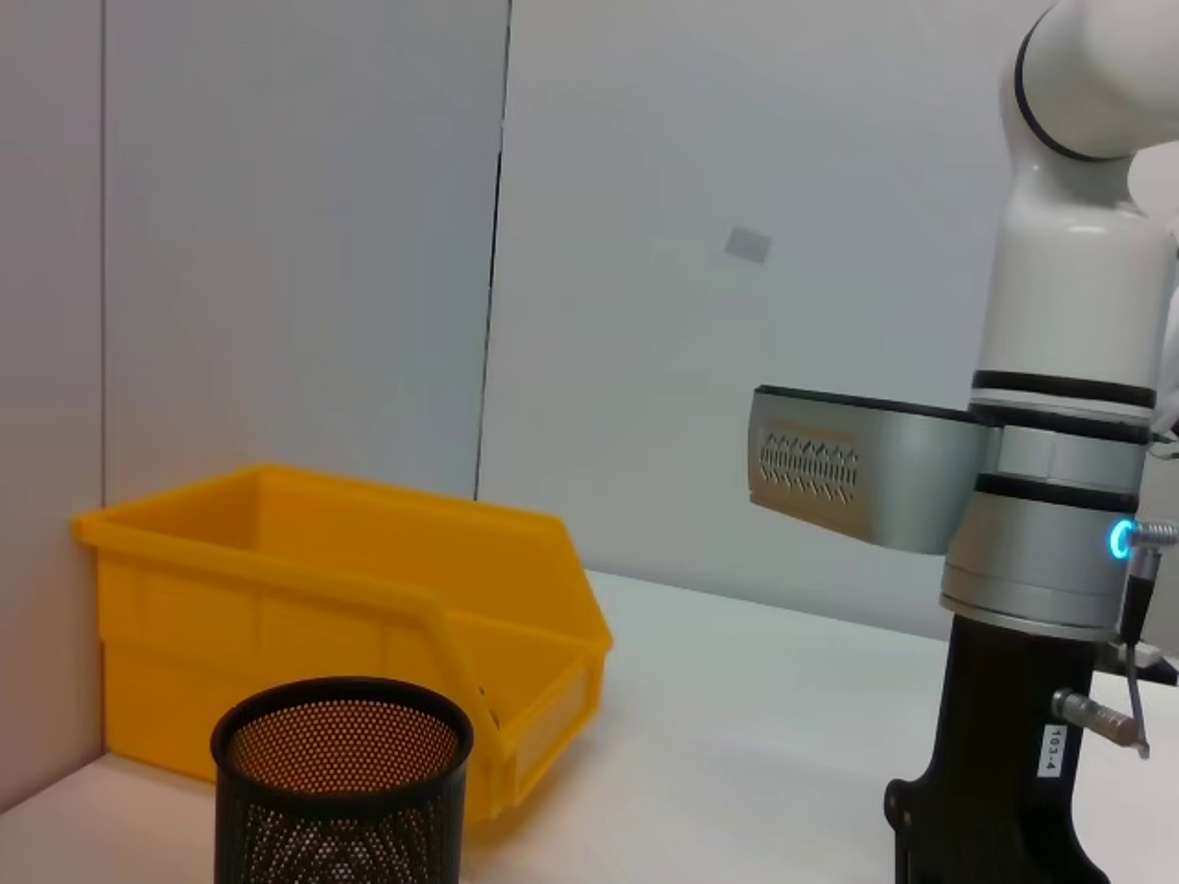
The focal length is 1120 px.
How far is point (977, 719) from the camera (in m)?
0.40
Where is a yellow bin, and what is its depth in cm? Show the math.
Position in the image: (247, 581)
Endpoints: (99, 600), (601, 679)
Span in pixels = sqrt((601 - 99)^2 + (679 - 600)^2) = 508 px
Actual span ≈ 23.8 cm
Depth = focal length * actual span / span in pixels = 1120 * 23.8 / 508 = 52.5 cm
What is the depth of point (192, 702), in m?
0.51
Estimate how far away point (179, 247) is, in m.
0.54
